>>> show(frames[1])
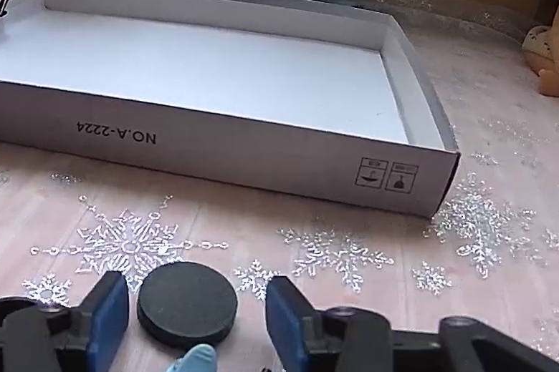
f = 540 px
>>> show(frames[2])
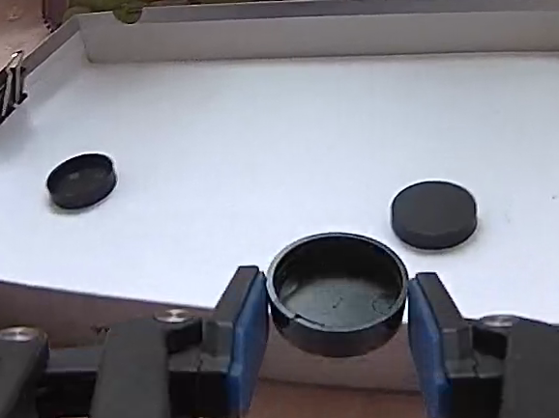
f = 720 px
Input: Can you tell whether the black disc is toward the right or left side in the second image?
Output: right
